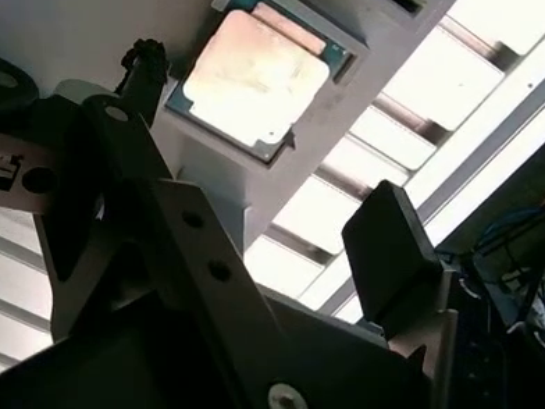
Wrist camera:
Which has the larger depth value, pixel 259,238 or the cpu at pixel 250,75?
=> Pixel 259,238
Depth of pixel 289,388 from the viewer? In centimetres, please. Don't use digits.
=> Seven centimetres
From the camera's point of view, which is nearer: pixel 81,57 or pixel 499,206?
=> Pixel 81,57
